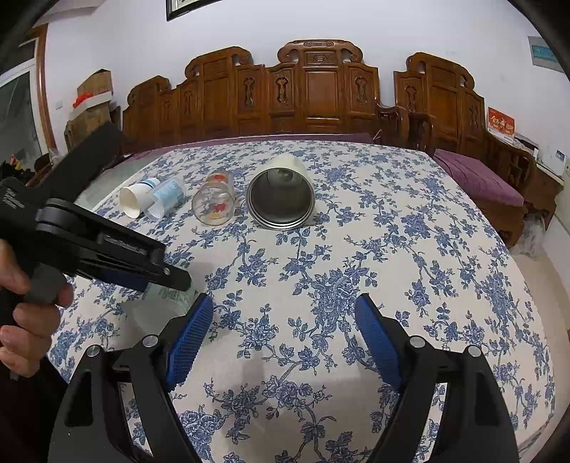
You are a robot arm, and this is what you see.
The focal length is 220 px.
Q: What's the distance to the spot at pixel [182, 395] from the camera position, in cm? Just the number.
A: 13.9
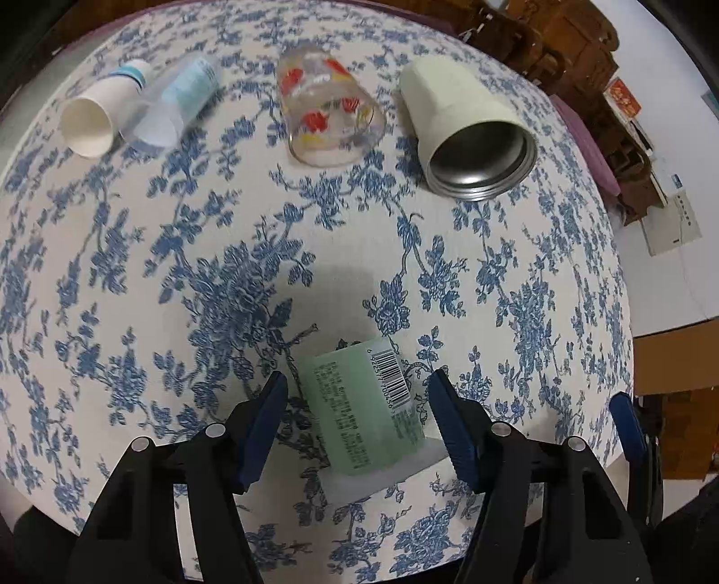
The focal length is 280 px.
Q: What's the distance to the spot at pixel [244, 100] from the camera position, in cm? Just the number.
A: 17.6
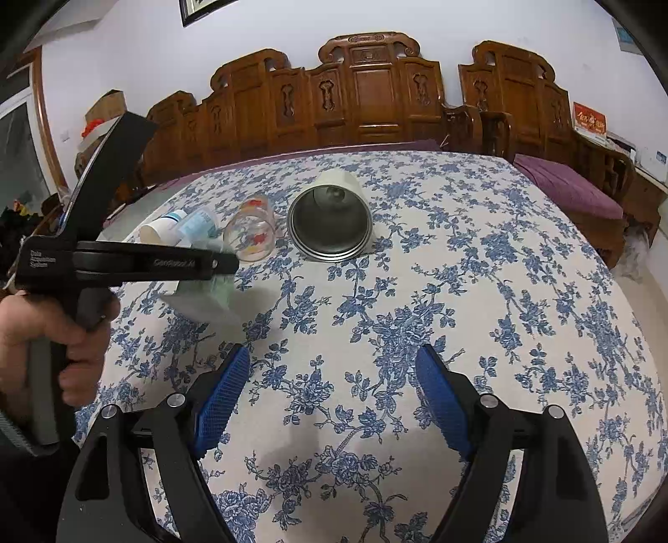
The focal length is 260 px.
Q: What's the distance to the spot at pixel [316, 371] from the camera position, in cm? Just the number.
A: 19.3
